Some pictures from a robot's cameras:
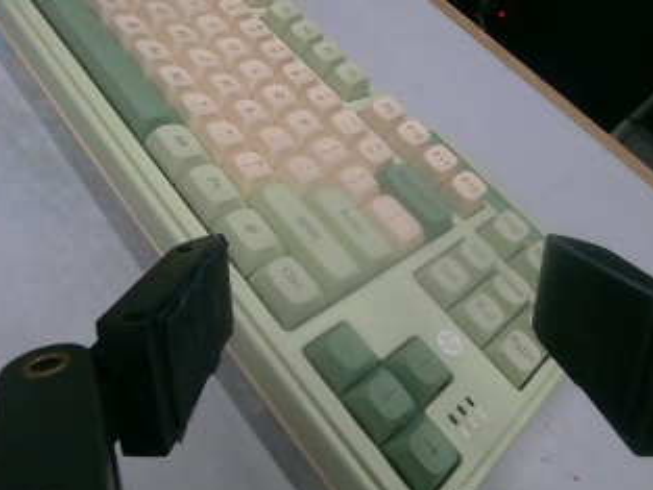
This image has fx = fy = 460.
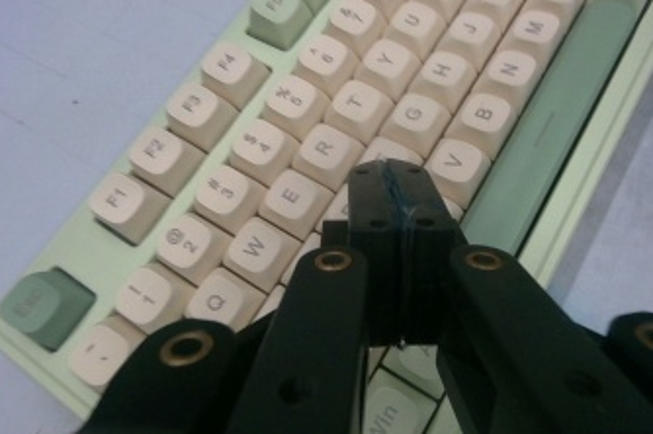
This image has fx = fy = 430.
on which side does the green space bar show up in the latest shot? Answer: Right.
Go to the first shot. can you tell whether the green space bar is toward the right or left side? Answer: Left.
